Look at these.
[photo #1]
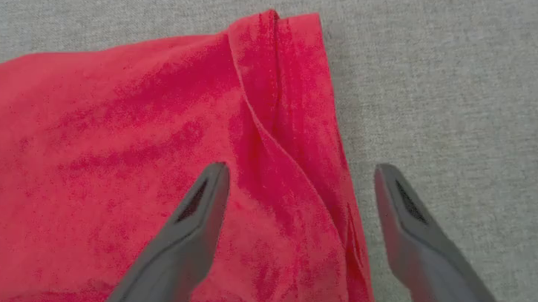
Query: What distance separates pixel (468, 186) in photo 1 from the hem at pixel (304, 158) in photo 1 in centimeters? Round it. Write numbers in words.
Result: Six centimetres.
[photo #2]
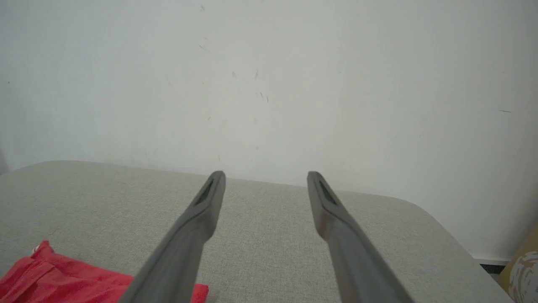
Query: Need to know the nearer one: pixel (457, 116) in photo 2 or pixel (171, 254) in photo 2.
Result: Pixel (171, 254) in photo 2.
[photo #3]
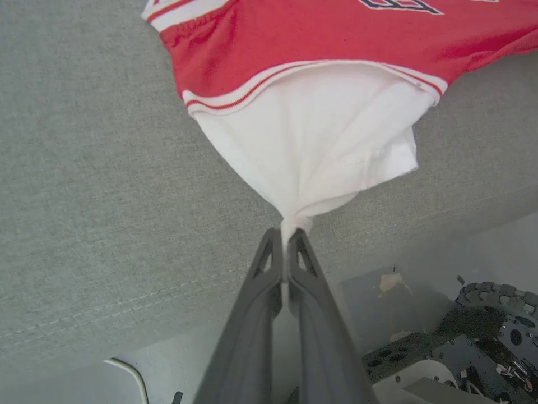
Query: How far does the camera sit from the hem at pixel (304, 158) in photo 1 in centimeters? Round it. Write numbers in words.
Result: Fourteen centimetres.
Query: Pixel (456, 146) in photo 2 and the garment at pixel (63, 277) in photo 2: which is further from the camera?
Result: Pixel (456, 146) in photo 2.
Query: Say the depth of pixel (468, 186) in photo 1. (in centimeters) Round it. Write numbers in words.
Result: Thirteen centimetres.
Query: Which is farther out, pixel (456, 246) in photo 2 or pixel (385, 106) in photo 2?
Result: Pixel (385, 106) in photo 2.
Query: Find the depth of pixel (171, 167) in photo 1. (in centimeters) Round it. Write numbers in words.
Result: Sixteen centimetres.
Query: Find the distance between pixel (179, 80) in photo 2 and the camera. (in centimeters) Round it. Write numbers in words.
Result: Sixty-two centimetres.
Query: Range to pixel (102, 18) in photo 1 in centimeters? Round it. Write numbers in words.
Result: Nineteen centimetres.
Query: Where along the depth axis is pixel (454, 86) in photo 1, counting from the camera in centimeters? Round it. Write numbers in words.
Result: Fourteen centimetres.
